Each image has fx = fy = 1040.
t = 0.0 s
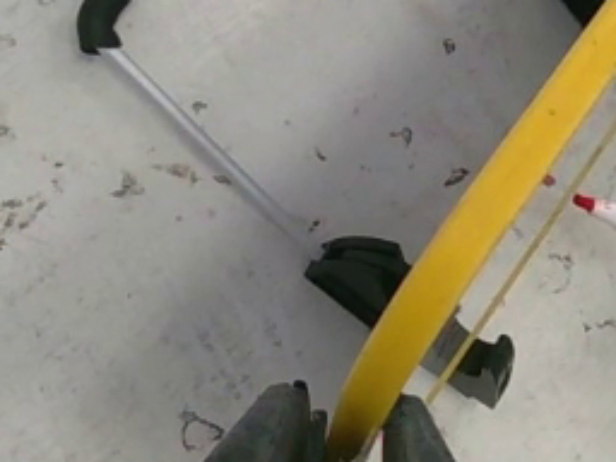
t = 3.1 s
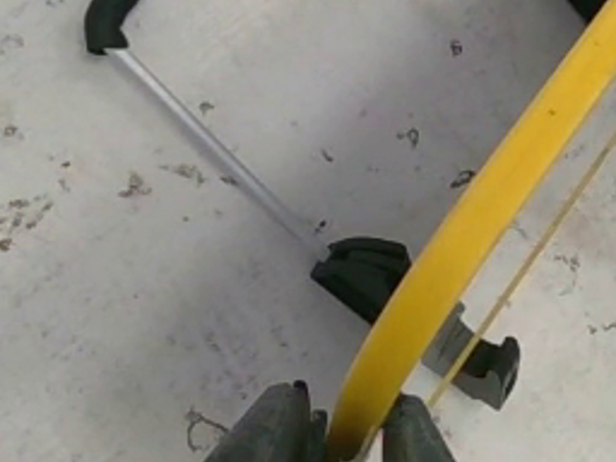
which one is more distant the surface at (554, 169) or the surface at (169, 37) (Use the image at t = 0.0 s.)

the surface at (554, 169)

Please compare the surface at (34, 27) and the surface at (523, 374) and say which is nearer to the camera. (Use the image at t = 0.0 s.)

The surface at (34, 27), it seems.

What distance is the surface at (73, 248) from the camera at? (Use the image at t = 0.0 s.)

I'd say 29.2 centimeters.

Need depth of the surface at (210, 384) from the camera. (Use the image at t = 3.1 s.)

I'd estimate 30.4 centimeters.

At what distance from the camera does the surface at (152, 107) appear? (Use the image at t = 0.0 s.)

30.6 centimeters, roughly.

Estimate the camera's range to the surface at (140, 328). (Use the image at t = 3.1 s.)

Looks like 29.7 centimeters.

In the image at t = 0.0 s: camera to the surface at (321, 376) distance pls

Roughly 32.1 centimeters.

